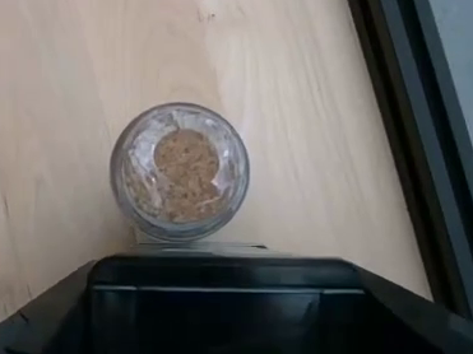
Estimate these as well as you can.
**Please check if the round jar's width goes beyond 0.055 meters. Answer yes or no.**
no

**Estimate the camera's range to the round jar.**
It's about 0.107 meters away.

